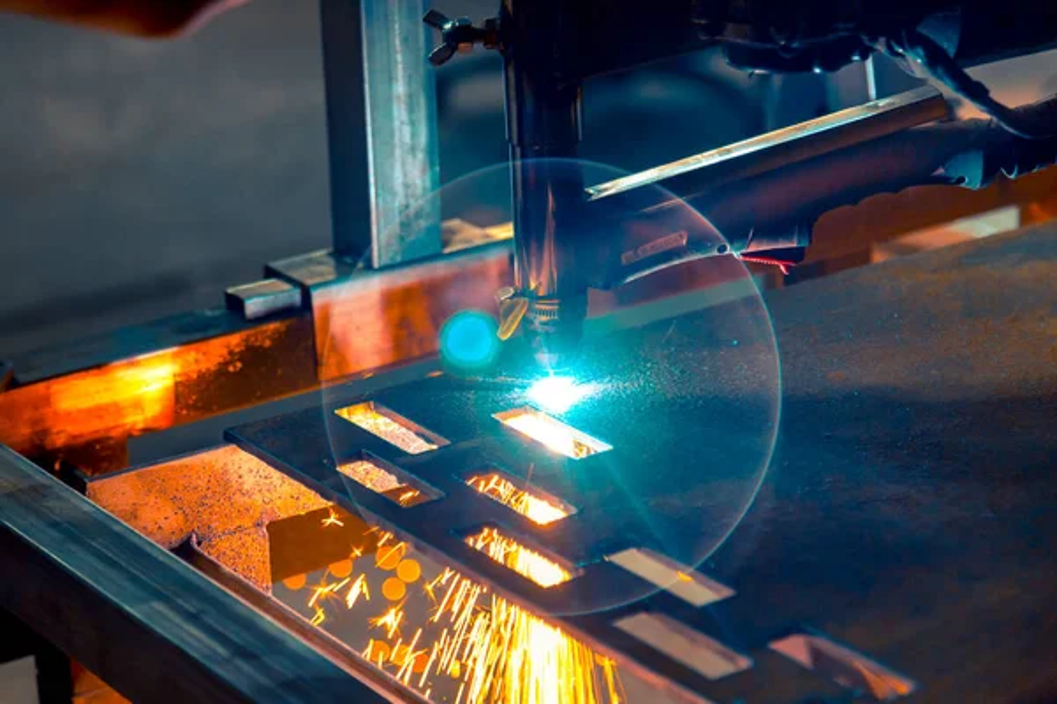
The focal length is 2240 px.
Q: I want to know how far the rectangular cutout at (844, 666) is from the camera. Give it in m. Format: JSON
A: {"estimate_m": 1.31}
